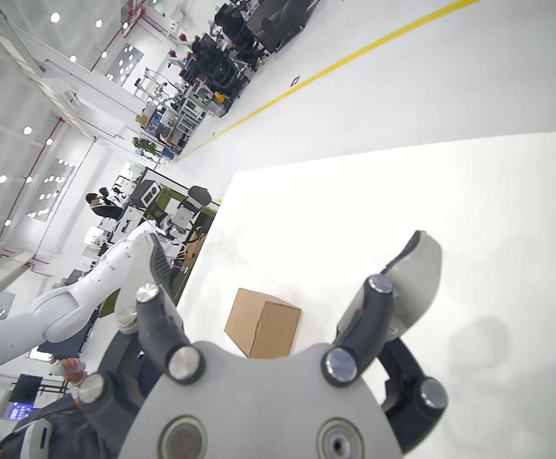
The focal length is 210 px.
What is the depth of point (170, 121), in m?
4.944
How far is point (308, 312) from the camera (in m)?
0.335
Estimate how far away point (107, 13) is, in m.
4.322
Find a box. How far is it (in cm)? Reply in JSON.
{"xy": [261, 325], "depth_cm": 30.4}
